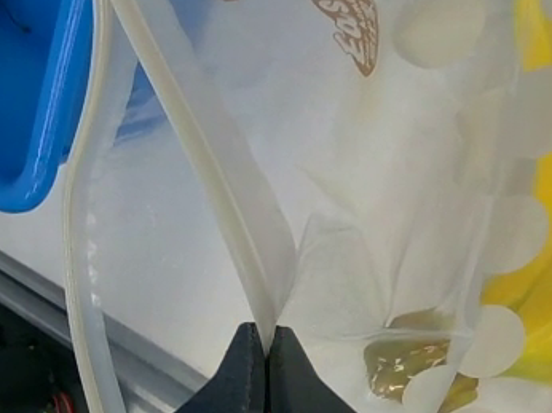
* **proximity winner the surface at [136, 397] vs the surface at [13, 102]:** The surface at [13, 102]
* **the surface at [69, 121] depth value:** 12.2 inches
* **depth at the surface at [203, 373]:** 17.6 inches
